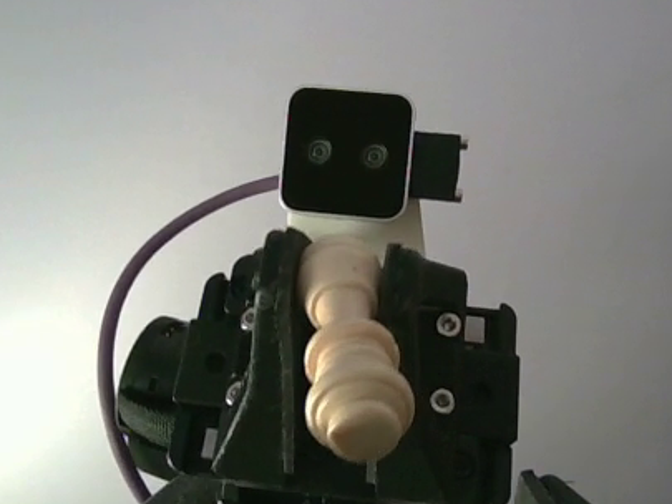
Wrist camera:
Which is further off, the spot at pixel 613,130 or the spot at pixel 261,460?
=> the spot at pixel 613,130
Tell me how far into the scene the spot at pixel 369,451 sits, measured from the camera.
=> 3.8 in
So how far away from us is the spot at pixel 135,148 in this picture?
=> 27.8 in
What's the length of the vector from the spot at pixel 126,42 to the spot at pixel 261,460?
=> 25.6 in
